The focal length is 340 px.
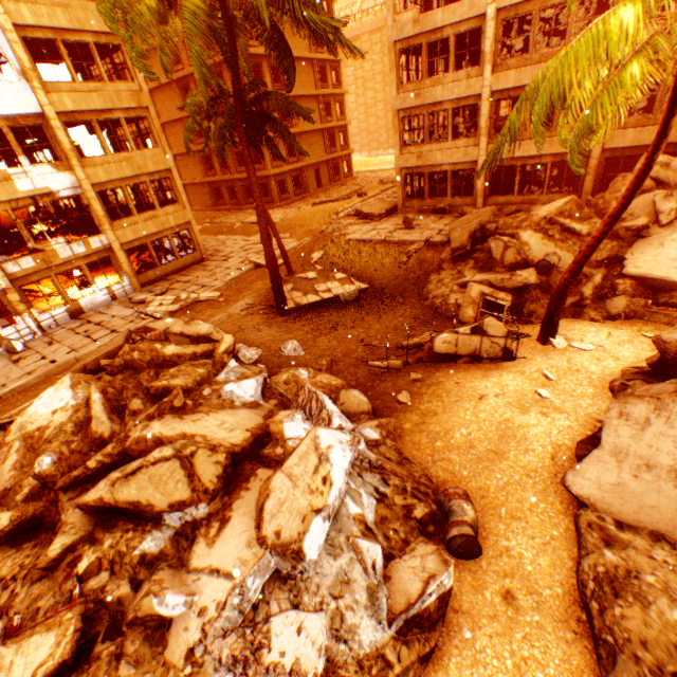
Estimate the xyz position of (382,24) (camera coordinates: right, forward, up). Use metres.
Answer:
(7.10, 54.75, 50.73)

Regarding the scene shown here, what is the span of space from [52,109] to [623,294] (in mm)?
23880

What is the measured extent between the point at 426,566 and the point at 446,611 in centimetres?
102

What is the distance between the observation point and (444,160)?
63.3 feet

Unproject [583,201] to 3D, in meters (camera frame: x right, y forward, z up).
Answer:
(12.14, 16.78, 6.79)

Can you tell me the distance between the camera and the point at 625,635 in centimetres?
364

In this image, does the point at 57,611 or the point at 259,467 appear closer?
the point at 57,611

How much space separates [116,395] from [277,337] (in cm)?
521

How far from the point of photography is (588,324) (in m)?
10.1

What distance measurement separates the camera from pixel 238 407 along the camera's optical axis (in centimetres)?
770

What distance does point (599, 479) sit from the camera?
5.27 meters

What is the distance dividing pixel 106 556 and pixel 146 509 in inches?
28.5

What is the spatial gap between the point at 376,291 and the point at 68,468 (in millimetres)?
11896

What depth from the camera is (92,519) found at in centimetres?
509

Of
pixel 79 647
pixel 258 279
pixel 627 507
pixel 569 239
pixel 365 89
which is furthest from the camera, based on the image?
pixel 365 89

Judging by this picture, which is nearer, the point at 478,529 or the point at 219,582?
the point at 219,582

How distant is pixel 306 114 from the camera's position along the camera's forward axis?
12742 mm

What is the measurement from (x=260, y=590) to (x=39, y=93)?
20.9 metres

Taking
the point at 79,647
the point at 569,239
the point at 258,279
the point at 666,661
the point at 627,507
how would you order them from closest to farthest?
1. the point at 666,661
2. the point at 79,647
3. the point at 627,507
4. the point at 569,239
5. the point at 258,279

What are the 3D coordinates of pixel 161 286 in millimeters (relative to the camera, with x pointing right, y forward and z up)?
(-10240, 19562, 3026)

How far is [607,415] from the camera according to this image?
585 cm

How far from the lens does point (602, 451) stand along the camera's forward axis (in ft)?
18.1

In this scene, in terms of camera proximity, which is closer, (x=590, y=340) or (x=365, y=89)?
(x=590, y=340)
